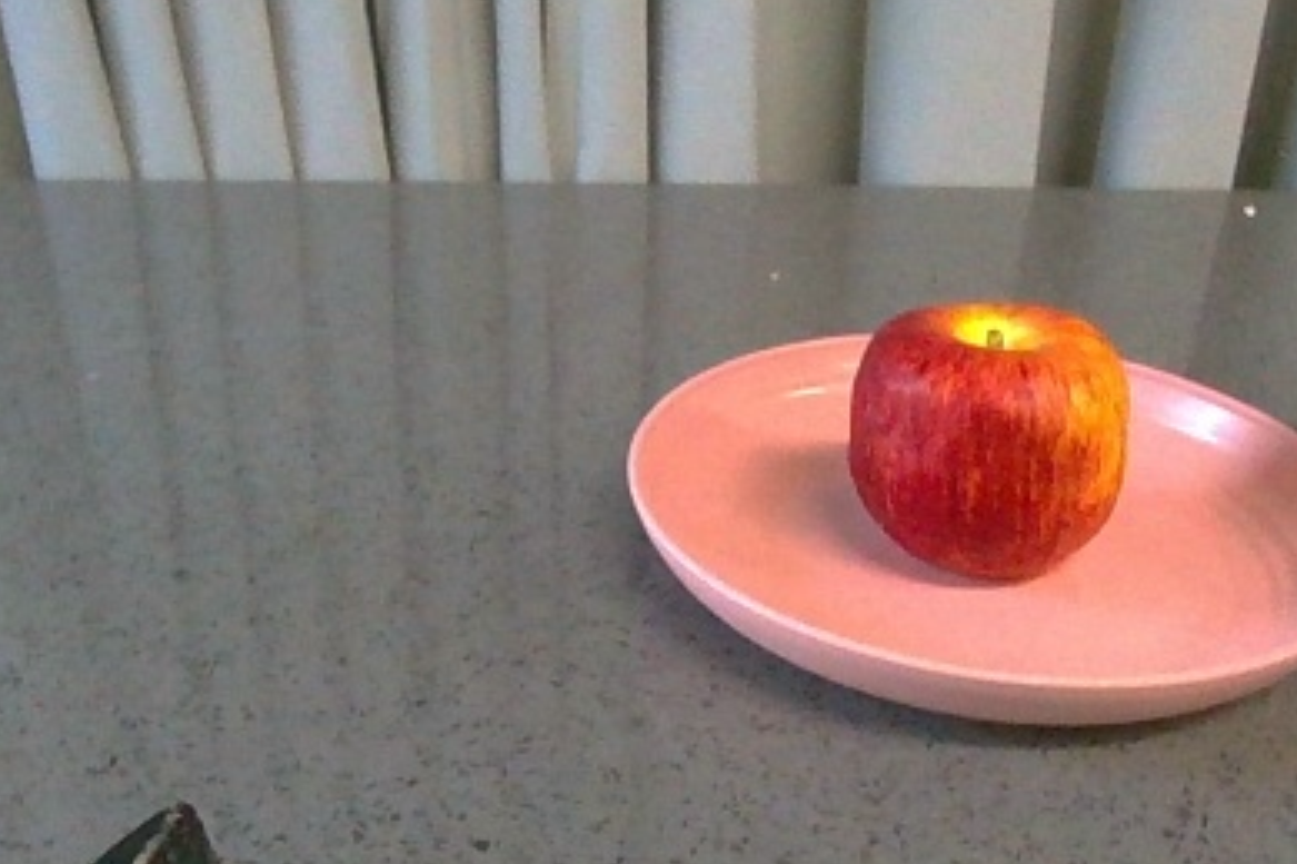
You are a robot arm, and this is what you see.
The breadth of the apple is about 6.7 cm.
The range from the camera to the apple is 31.5 cm.
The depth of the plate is 35.3 cm.
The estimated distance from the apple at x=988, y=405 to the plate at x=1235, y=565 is 9.4 cm.
